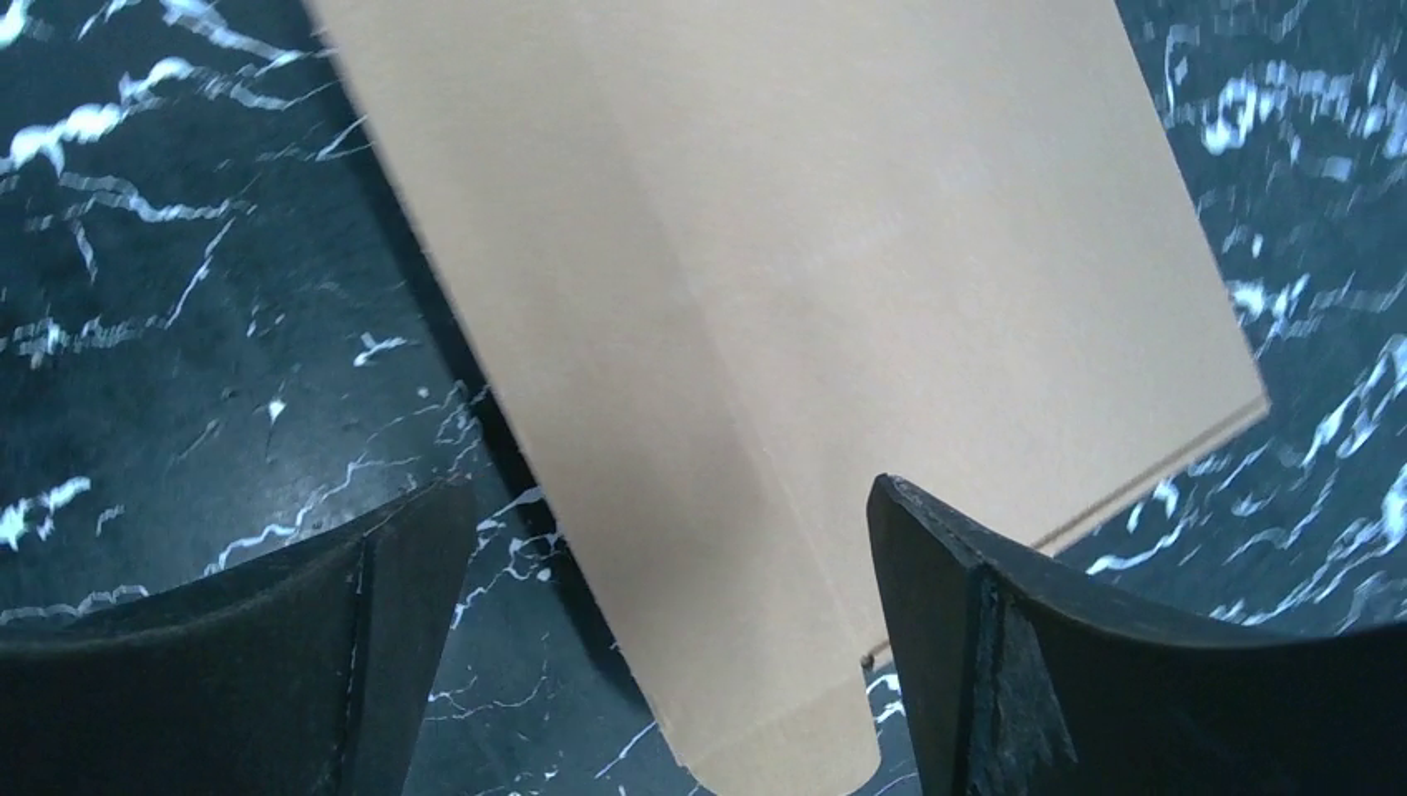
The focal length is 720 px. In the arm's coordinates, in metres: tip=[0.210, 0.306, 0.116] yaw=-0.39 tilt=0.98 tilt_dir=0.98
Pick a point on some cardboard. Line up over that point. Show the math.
Cardboard: at (808, 228)
Spot straight below the gripper: (622, 484)
Error right in the image ≈ 0.051 m
Error up in the image ≈ 0.072 m
Image right, in the arm's axes = (cos(yaw), sin(yaw)) = (cos(-0.39), sin(-0.39)) = (0.925, -0.380)
Image up, in the arm's axes = (-sin(yaw), cos(yaw)) = (0.380, 0.925)
Move = error right × image right + error up × image up = 0.051 × (0.925, -0.380) + 0.072 × (0.380, 0.925) = (0.075, 0.047) m
Target = tip + move = (0.210, 0.306) + (0.075, 0.047) = (0.285, 0.353) m
Distance to move = √(0.075² + 0.047²) = 0.089 m
Already lined up (within 0.02 m)? 0.089 ≥ 0.02, so no
